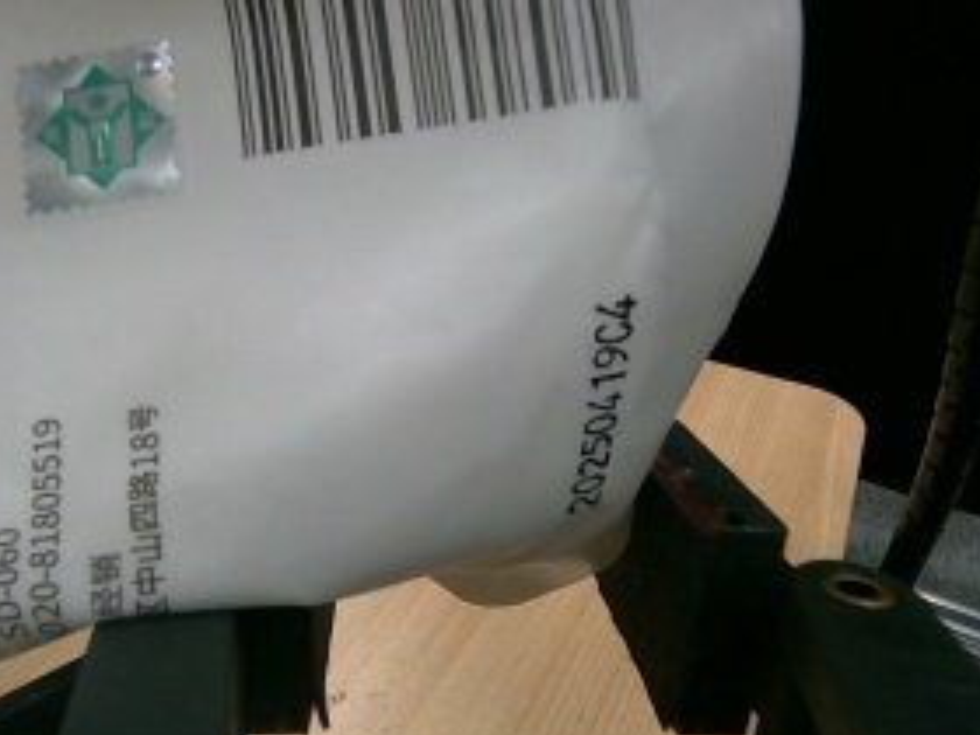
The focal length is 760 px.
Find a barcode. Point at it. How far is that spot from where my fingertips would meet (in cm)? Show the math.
Where the fingertips would meet: at (457, 471), depth ≈ 11.4 cm
Barcode: at (358, 68), depth ≈ 5.9 cm
Forward = object depth − fingertip depth = 5.9 − 11.4 = -5.5 cm
Right of the fingertips ≈ -1.2 cm
Down from the fingertips ≈ -3.5 cm
Distance = √(forward² + right² + down²) = √((-5.5)² + (-1.2)² + (-3.5)²) = 6.6 cm
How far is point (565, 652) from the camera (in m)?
0.22
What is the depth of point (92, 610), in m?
0.06
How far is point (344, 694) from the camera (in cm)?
21.1
